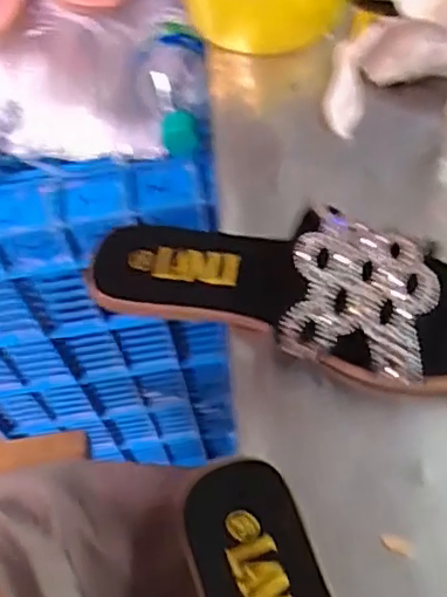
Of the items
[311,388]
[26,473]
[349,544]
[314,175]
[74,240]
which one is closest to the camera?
[349,544]

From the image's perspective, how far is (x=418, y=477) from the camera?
333 millimetres

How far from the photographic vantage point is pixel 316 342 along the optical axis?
332 millimetres

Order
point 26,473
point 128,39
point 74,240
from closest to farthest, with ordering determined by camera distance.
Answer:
point 26,473 → point 74,240 → point 128,39

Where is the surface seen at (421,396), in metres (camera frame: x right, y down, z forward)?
(0.105, 0.052, 0.352)

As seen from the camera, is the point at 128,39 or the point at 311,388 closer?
the point at 311,388

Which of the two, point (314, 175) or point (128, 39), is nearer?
point (314, 175)

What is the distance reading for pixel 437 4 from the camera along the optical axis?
0.472 m

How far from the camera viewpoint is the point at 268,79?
0.499m

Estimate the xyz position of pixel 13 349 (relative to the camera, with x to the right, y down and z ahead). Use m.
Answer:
(-0.217, 0.055, 0.732)

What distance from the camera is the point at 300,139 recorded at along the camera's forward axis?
458 millimetres

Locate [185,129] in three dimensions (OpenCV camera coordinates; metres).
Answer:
(-0.028, -0.130, 0.548)

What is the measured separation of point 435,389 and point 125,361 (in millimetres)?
492

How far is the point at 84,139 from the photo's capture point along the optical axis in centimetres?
59.8

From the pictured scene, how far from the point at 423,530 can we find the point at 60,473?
27.3 cm

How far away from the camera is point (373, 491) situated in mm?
332

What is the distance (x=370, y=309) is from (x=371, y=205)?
0.450 feet

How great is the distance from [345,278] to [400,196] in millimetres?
136

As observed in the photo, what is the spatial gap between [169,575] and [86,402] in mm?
459

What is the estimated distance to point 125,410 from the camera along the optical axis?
88.7cm

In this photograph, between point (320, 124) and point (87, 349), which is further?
point (87, 349)

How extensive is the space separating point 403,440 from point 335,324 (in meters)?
0.073

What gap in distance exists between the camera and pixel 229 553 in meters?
0.304
